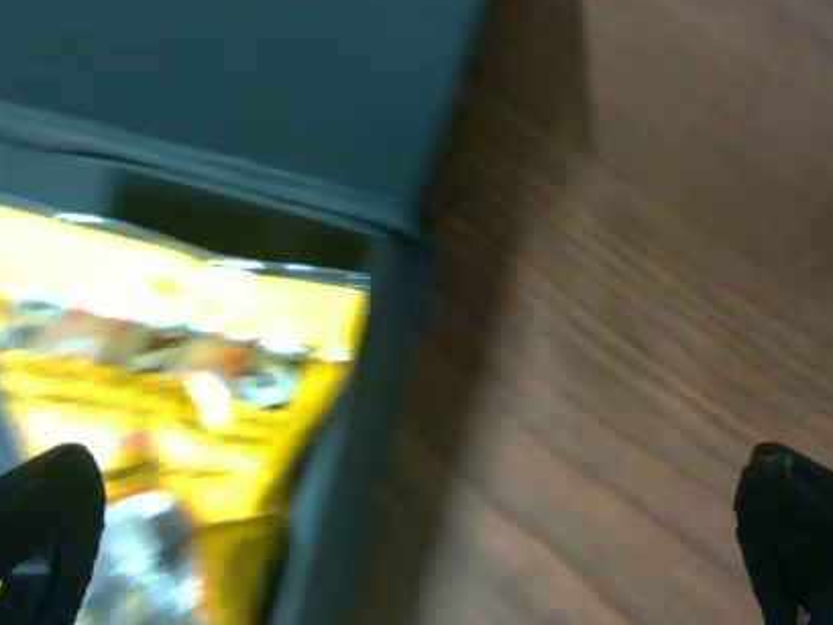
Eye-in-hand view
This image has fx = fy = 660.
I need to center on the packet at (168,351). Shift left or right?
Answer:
left
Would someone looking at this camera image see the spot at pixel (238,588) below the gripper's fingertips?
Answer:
yes
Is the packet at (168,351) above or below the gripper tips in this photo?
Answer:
above
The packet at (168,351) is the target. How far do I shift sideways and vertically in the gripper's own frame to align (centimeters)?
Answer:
left 6.8, down 2.8
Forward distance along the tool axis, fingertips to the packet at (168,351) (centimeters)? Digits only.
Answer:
8.1
